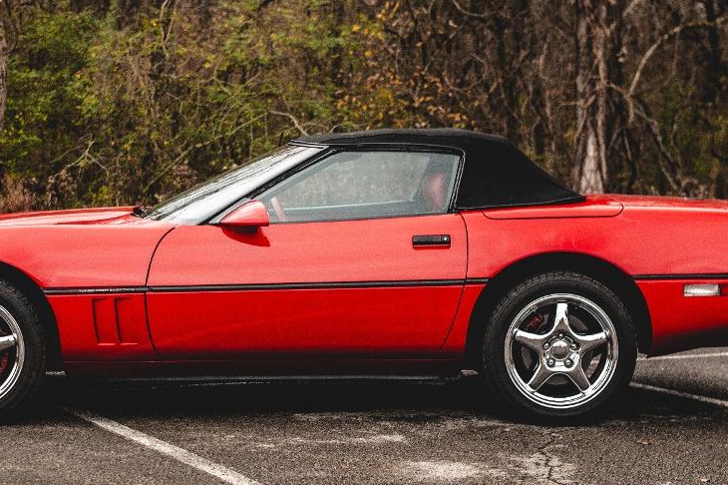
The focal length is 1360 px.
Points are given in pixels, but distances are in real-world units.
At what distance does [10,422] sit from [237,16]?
48.4 feet

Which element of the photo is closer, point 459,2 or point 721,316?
point 721,316

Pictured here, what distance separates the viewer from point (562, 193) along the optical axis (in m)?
7.05

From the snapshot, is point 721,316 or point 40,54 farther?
point 40,54

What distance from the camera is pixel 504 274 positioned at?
6.73 metres

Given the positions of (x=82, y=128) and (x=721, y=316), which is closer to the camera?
(x=721, y=316)

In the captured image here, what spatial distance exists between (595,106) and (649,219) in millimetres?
14524

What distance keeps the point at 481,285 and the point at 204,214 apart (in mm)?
1390

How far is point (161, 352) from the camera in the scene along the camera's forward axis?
21.1ft

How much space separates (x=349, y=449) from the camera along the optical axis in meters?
6.10

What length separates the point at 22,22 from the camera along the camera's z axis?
852 inches

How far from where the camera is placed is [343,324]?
6524 mm

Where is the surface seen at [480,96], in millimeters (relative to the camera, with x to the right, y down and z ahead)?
(1860, -2347, 22151)

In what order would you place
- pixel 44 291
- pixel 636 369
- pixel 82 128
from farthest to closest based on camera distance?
pixel 82 128, pixel 636 369, pixel 44 291

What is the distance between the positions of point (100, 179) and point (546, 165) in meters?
7.39

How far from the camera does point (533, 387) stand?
677 cm

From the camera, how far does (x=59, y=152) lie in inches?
835

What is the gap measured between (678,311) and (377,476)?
2.06 metres

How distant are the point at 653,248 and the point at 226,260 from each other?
2124 mm

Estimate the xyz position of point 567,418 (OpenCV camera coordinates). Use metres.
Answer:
(1.00, 0.87, 6.77)

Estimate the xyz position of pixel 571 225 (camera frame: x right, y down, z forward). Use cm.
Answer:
(102, -9, 681)

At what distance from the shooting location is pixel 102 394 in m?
7.27

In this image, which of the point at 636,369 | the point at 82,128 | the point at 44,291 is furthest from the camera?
the point at 82,128
